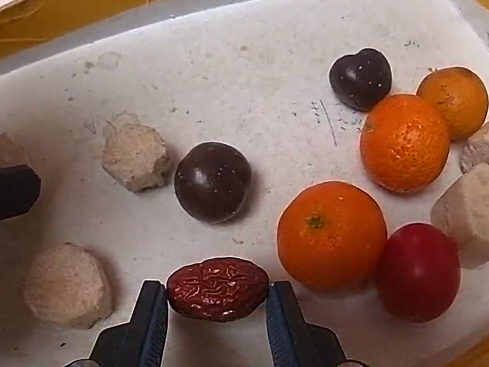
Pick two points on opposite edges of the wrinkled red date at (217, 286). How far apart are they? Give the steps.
Real size ≈ 1.9 cm
Edge pixels: (217, 257), (217, 322)
Apparent size = 322 - 257 = 65 px
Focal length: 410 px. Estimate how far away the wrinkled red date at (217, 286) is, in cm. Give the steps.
Depth = focal length * real size / apparent size = 410 * 1.9 / 65 = 12.0 cm
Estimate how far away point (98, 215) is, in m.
0.152
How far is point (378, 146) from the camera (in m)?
0.132
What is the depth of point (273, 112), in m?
0.166
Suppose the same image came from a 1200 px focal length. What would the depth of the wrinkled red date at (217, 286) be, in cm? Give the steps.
Depth = focal length * real size / apparent size = 1200 * 1.9 / 65 = 35.1 cm
